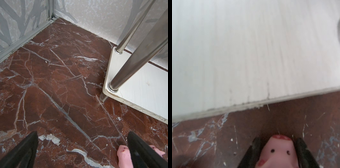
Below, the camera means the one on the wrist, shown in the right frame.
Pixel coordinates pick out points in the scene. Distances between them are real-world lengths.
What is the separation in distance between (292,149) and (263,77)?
0.207ft

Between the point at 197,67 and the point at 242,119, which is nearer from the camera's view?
the point at 197,67

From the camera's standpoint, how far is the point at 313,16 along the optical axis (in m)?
0.047

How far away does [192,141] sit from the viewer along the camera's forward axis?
11.4cm

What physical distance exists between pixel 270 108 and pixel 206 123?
62 mm

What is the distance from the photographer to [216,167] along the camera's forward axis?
0.105 m

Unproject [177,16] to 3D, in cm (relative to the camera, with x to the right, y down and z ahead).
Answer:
(-3.6, -3.0, 5.9)

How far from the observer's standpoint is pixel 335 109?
93mm

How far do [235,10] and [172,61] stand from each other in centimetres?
3.5

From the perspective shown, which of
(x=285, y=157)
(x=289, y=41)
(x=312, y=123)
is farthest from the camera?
(x=312, y=123)

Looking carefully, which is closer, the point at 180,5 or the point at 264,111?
the point at 180,5

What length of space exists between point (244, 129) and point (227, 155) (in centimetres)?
2.5

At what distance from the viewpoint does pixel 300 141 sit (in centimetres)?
8.2

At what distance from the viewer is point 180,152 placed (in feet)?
0.373

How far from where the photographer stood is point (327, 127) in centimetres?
9.2

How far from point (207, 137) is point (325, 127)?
110 millimetres

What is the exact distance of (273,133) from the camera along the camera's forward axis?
10.1 cm

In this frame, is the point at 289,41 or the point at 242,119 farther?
the point at 242,119

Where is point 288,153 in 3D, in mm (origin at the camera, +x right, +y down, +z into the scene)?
(24, 47, 77)

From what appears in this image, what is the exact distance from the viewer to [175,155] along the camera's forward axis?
114mm

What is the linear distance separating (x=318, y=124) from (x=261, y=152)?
0.056m

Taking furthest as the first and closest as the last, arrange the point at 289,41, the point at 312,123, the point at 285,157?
the point at 312,123 → the point at 285,157 → the point at 289,41

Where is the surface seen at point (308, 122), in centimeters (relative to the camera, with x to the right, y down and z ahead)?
(4.9, 3.5, 9.6)
